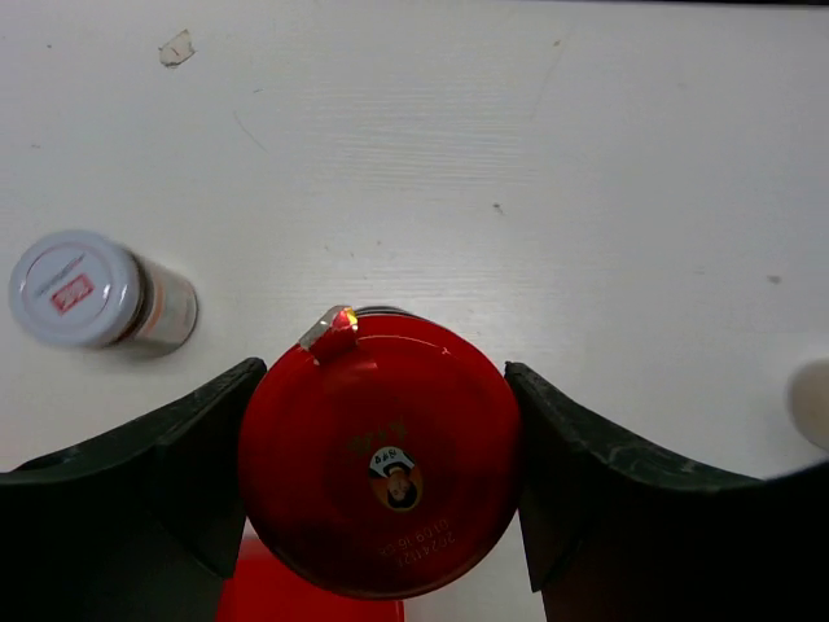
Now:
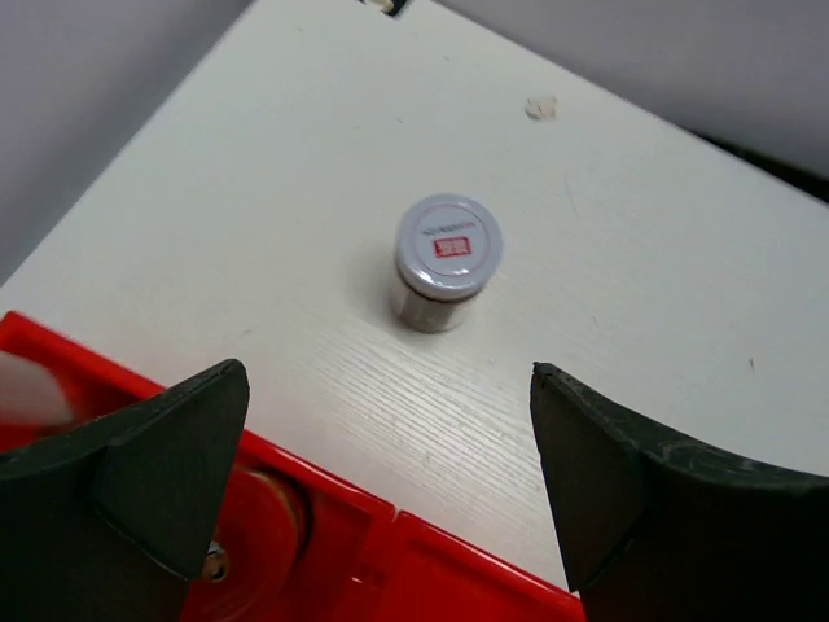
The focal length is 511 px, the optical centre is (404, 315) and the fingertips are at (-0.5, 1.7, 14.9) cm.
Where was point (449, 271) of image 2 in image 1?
[84, 319]
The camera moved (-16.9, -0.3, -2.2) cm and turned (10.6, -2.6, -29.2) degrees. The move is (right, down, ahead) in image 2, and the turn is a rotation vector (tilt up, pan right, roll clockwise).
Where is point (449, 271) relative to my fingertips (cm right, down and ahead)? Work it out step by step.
Match in image 1: (84, 319)
Lens distortion: small
Corrected for the turn = (84, 319) rotated by (-10.6, 2.6, 29.2) degrees = (132, 262)
Parallax in x = 132 − 449 = -317 px
Pixels from centre = 132 − 404 = -272 px
Depth = (focal length × move right − pixels from centre × move ahead) ÷ parallax = (511 × (-16.9) − (-272) × (-2.2)) ÷ (-317) = (-8635.9 − 598.4) ÷ (-317) = -9234.3 ÷ (-317) = 29.1 cm
Right of the camera = (x − centre x) × depth ÷ focal length = (449 − 404) × 29.1 ÷ 511 = 2.6 cm
Down from the camera = (y − centre y) × depth ÷ focal length = (271 − 315) × 29.1 ÷ 511 = -2.5 cm
From the fingertips = (right, down, depth) − fingertips = (2.6, -2.5, 29.1) − (-0.5, 1.7, 14.9) = (3.1, -4.2, 14.2) cm
Would closing now pinch that exact spot? no
